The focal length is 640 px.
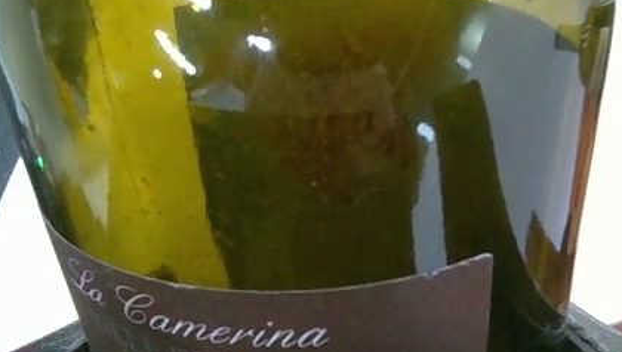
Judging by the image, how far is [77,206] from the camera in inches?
2.73

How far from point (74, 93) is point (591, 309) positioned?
1.201 ft

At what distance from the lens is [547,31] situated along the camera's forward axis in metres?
0.065

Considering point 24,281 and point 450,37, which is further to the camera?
point 24,281

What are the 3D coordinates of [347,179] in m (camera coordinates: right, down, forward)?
(0.004, 0.000, 0.061)

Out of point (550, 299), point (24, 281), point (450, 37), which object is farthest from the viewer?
point (24, 281)

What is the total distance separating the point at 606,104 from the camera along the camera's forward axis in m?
0.334

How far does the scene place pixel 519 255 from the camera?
0.240 ft

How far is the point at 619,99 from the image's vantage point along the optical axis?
335 millimetres

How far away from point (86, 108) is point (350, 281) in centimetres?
3.1

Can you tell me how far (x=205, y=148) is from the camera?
0.061 m

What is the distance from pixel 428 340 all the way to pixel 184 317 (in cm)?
2.7

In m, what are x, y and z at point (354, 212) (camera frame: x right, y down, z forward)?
(0.004, 0.004, 0.062)

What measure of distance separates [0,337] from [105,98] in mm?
276

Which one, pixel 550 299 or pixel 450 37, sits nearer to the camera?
pixel 450 37

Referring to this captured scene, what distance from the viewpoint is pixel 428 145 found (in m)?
0.062

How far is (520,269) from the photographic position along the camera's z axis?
74 mm

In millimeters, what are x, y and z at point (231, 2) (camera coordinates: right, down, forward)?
(-7, -15, 58)

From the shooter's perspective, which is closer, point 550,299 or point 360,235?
point 360,235

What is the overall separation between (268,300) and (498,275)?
1.05 inches

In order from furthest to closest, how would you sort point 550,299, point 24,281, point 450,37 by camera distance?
point 24,281 > point 550,299 > point 450,37

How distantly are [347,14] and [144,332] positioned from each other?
0.041 m

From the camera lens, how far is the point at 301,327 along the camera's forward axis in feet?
0.217
